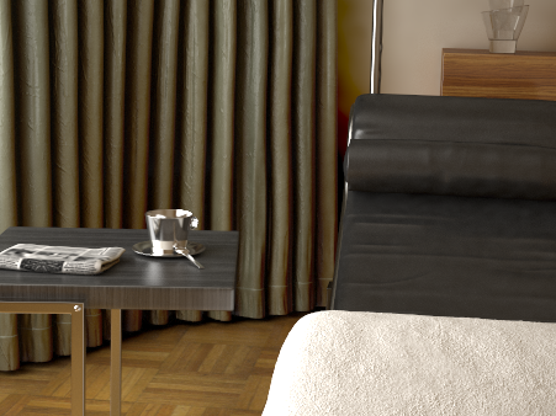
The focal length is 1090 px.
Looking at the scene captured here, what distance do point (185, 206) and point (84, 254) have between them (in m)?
1.31

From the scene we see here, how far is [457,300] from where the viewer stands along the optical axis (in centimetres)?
245

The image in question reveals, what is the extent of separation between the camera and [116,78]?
3146 mm

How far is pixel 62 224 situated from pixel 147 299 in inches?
45.8

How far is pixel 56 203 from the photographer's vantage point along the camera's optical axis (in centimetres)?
309

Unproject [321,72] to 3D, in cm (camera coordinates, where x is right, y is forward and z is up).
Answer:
(14, 358, 45)

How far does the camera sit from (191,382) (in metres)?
3.01

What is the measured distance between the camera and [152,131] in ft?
11.0

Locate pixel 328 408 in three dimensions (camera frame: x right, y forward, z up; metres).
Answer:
(0.07, 1.61, -0.29)

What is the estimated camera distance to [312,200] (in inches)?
141

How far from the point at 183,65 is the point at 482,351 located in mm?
1875

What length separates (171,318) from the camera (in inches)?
142

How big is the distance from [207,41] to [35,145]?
664mm

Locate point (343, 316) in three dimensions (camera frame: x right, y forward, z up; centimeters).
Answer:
(11, 184, -18)

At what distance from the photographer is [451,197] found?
2.71 metres

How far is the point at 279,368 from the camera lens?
173 centimetres

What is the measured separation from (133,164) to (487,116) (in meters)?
1.10

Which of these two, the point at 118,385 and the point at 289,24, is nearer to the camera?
the point at 118,385

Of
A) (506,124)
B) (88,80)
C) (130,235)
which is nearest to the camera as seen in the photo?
(130,235)

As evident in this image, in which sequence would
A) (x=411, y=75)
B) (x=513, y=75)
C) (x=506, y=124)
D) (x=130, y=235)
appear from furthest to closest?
1. (x=411, y=75)
2. (x=513, y=75)
3. (x=506, y=124)
4. (x=130, y=235)

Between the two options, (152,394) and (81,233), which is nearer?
(81,233)

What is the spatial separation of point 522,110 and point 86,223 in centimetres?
127

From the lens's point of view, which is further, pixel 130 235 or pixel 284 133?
pixel 284 133
